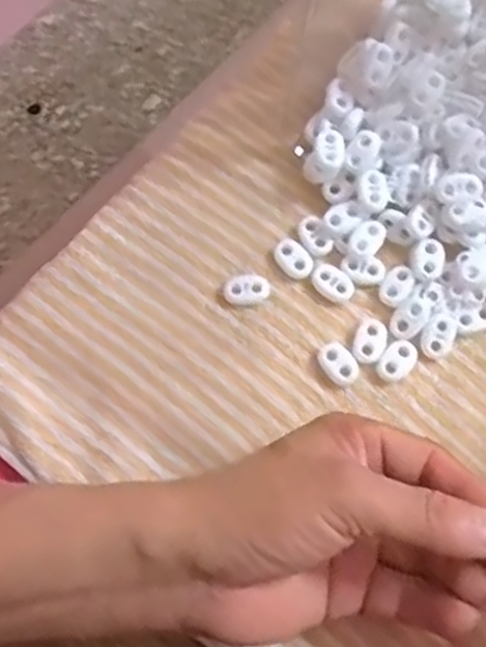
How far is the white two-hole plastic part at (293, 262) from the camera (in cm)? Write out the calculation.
Opposite edges: (277, 243), (309, 276)
Physical size ≈ 2.3 cm
Size in the image = √((309 − 277)² + (276 − 243)²) = 46 px
Focal length ≈ 760 px
Distance from the camera = focal length × physical size ÷ size in the image = 760 × 2.3 ÷ 46 = 38.0 cm
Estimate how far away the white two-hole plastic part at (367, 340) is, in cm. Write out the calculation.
Opposite edges: (368, 317), (368, 364)
Physical size ≈ 2.3 cm
Size in the image = 364 − 317 = 47 px
Distance from the camera = focal length × physical size ÷ size in the image = 760 × 2.3 ÷ 47 = 37.2 cm
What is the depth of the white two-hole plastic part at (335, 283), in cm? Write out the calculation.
Opposite edges: (313, 270), (351, 297)
Physical size ≈ 2.4 cm
Size in the image = √((351 − 313)² + (297 − 270)²) = 47 px
Distance from the camera = focal length × physical size ÷ size in the image = 760 × 2.4 ÷ 47 = 38.8 cm
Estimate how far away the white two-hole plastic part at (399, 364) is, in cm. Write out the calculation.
Opposite edges: (411, 342), (384, 380)
Physical size ≈ 2.2 cm
Size in the image = √((411 − 384)² + (380 − 342)²) = 47 px
Distance from the camera = focal length × physical size ÷ size in the image = 760 × 2.2 ÷ 47 = 35.6 cm
